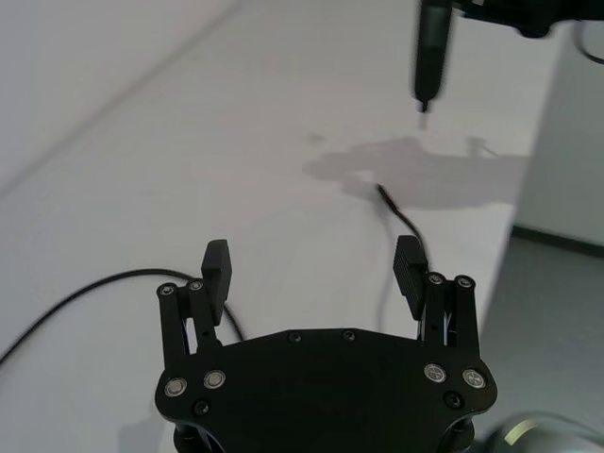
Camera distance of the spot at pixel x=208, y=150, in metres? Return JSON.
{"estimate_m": 0.413}
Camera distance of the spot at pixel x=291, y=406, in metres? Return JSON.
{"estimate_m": 0.094}
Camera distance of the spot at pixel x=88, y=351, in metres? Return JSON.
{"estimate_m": 0.287}
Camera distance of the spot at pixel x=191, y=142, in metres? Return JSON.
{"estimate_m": 0.426}
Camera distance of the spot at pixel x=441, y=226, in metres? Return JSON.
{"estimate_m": 0.310}
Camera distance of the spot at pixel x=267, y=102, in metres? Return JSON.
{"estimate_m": 0.452}
